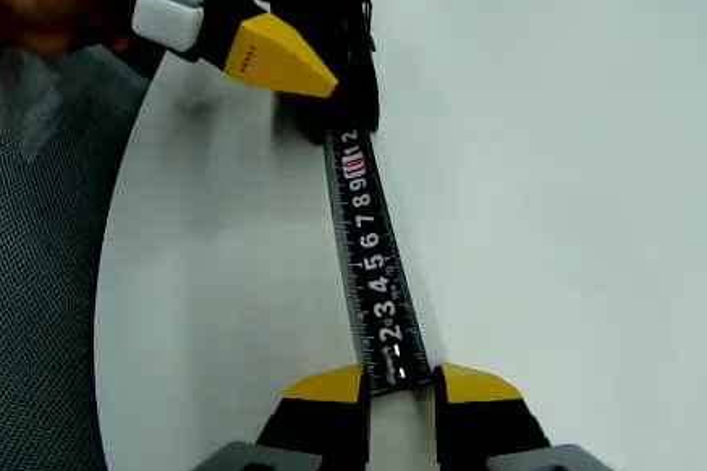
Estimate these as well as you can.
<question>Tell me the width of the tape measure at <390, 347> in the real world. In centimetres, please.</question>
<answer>2.4 cm</answer>
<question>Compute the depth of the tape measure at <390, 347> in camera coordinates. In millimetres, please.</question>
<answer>119 mm</answer>
